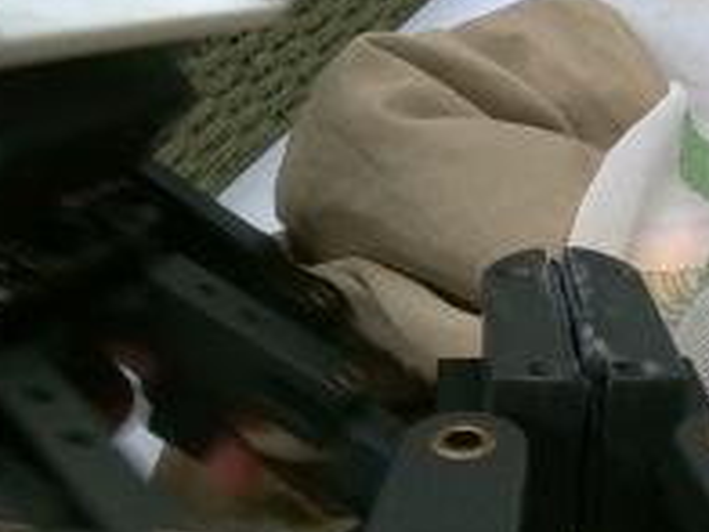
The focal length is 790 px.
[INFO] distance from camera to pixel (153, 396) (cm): 19.3
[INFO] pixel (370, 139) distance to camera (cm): 20.3
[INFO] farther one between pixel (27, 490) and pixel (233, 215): pixel (233, 215)
